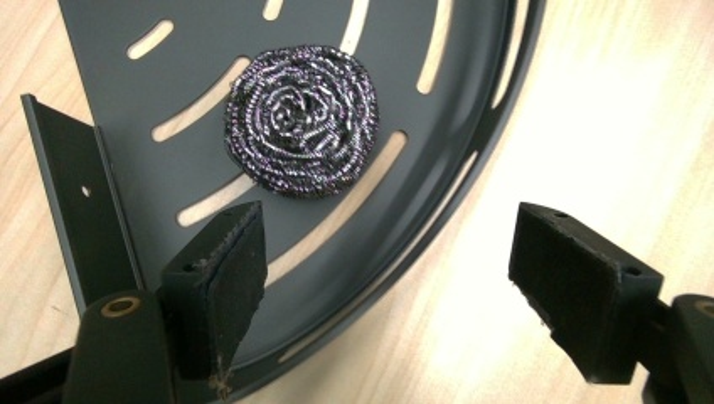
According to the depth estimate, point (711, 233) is 17.1 centimeters from the camera.
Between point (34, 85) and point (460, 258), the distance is 21.2 centimeters.
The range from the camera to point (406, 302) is 16.4 centimeters.
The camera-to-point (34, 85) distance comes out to 16.8 centimeters.
